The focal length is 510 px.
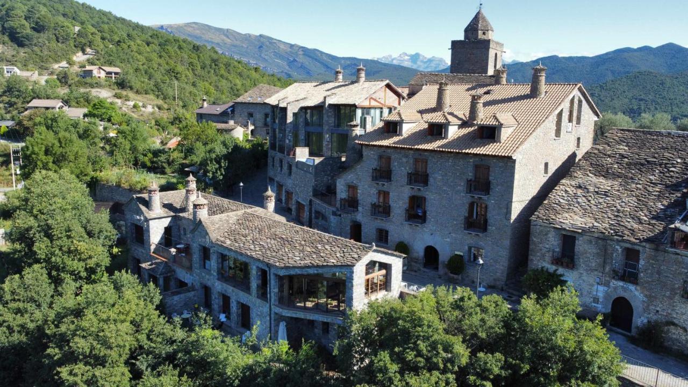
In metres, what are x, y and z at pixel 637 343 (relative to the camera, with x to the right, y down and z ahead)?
(14.27, 7.31, 24.64)

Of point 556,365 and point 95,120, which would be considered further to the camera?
point 95,120

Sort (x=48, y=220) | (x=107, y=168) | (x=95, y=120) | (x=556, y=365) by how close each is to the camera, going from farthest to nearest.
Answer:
1. (x=95, y=120)
2. (x=107, y=168)
3. (x=48, y=220)
4. (x=556, y=365)

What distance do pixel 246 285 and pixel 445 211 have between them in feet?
43.3

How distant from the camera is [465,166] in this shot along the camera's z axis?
31.0m

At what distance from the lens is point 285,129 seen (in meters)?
49.2

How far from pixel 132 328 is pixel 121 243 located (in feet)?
65.7

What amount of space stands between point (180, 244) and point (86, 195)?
48.8 feet

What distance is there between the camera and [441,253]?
107 feet

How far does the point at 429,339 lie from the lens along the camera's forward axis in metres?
18.5

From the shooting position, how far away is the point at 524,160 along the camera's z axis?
29656mm

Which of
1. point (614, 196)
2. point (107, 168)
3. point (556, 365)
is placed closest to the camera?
point (556, 365)

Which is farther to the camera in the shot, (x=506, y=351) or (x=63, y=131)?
(x=63, y=131)

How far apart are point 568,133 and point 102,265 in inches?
1301

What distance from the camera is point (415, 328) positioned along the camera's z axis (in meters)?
19.0

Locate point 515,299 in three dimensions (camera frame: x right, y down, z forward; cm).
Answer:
(980, 605, 2898)

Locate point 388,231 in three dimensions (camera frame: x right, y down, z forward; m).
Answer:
(3.10, 2.62, 35.03)

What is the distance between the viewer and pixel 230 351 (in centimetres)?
2264

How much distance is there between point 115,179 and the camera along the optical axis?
52.4 metres

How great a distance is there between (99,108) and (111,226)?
49105 mm

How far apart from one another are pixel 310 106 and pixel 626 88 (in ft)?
173

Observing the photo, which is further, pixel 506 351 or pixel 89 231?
pixel 89 231

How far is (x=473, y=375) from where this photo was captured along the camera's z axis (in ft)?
60.7
